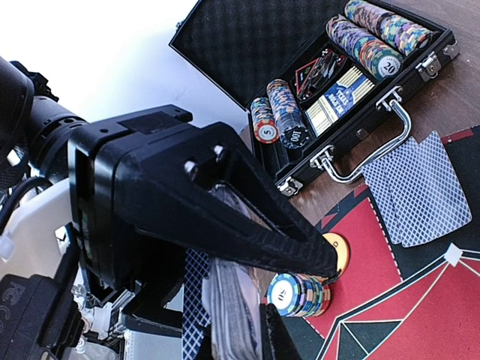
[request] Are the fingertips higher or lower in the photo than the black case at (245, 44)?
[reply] The fingertips are lower in the photo.
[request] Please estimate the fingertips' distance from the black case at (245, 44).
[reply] 16.9 in from the fingertips.
